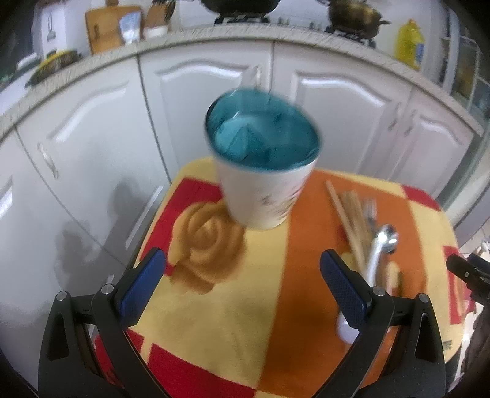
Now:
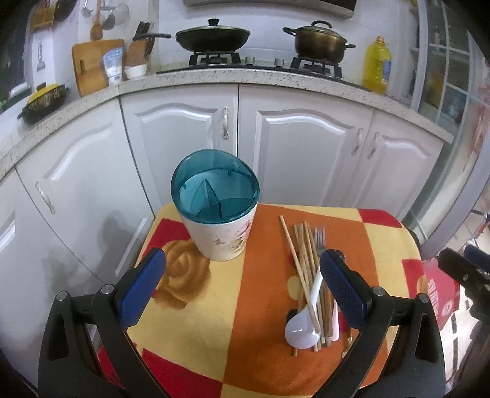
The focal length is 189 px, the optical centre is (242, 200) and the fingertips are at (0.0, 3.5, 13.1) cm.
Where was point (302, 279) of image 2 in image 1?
[356, 255]
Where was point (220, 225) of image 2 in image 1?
[275, 175]
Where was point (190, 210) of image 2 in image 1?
[231, 156]
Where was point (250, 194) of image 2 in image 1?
[306, 145]
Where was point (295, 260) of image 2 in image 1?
[347, 232]
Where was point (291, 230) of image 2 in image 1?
[340, 199]
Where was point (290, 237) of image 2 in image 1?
[340, 205]
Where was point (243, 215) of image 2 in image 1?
[303, 165]
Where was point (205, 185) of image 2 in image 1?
[245, 132]
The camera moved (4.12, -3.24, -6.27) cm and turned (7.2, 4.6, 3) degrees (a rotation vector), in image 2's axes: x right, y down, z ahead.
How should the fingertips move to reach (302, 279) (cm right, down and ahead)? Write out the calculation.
Match in image 1: (356, 255)
Lens distortion: too large to triangulate
Estimated depth ≈ 27.2 cm
Right of the camera ≈ 9.6 cm
Down from the camera ≈ 12.6 cm
From the fingertips = (right, down, depth) - fingertips = (9.6, 12.6, 27.2) - (0.0, 3.5, 13.1) = (9.6, 9.1, 14.1) cm
If I closed now, would that point be between the fingertips? no
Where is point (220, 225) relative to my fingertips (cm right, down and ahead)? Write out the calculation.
Match in image 1: (275, 175)
Lens distortion: small
With the camera's turn undone = (275, 175) rotated by (-7.2, -4.6, -3) degrees = (259, 198)
Shift in x = 259 - 220 = 39 px
Pixels from centre = 259 - 242 = 17 px
Depth = (focal length × move right - pixels from centre × move ahead) / shift = (189 × 4.12 - 17 × (-6.27)) / 39 = (778.68 - (-106.59)) / 39 = 885.27 / 39 = 22.7 cm
Right of the camera = (x - centre x) × depth / focal length = (220 - 242) × 22.7 / 189 = -2.6 cm
Down from the camera = (y - centre y) × depth / focal length = (225 - 200) × 22.7 / 189 = 3.0 cm
From the fingertips = (right, down, depth) - fingertips = (-2.6, 3.0, 22.7) - (0.0, 3.5, 13.1) = (-2.6, -0.5, 9.6) cm
If I closed now, would that point be between the fingertips? no
